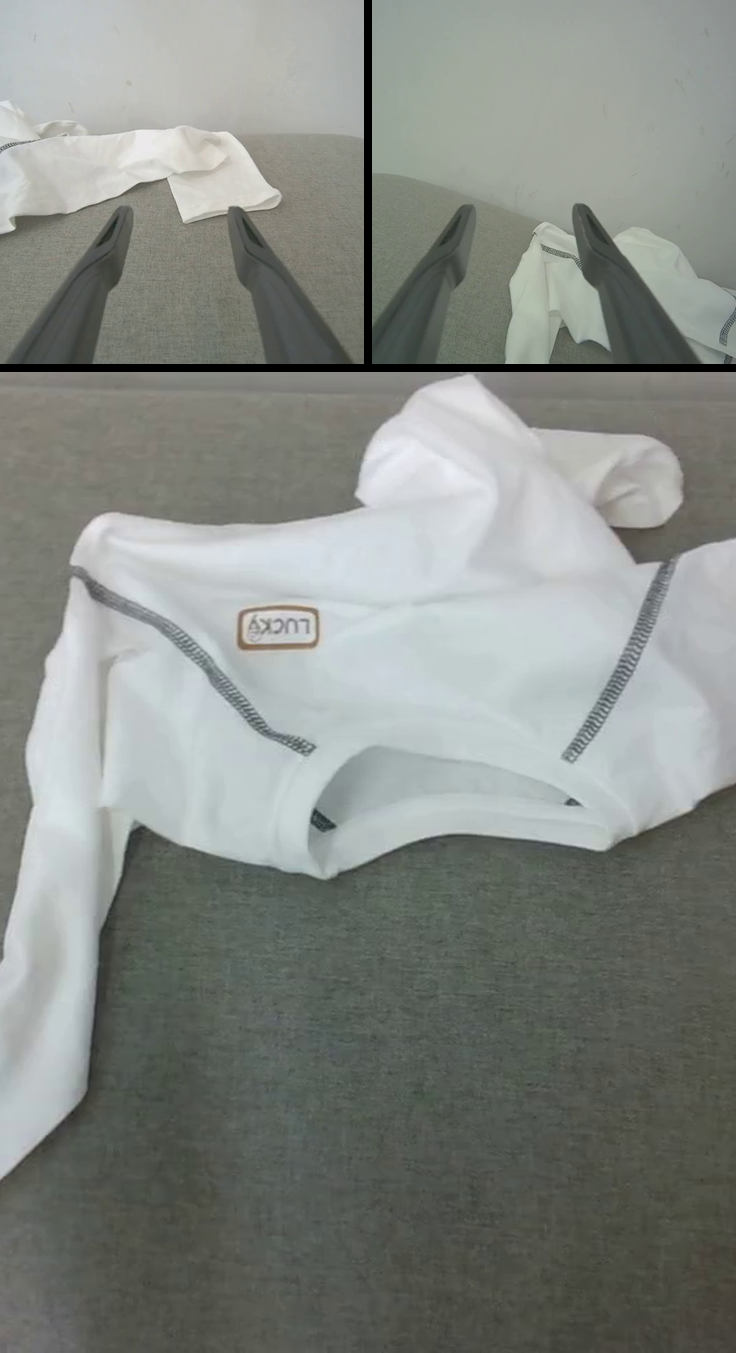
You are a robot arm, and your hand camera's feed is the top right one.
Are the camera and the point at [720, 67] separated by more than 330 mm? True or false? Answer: true
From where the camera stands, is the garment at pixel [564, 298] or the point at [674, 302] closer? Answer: garment at pixel [564, 298]
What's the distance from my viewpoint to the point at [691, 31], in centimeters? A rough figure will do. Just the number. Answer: 46
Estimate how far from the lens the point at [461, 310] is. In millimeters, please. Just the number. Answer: 234
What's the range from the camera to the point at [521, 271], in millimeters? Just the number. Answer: 291
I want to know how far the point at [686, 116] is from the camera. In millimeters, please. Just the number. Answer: 511
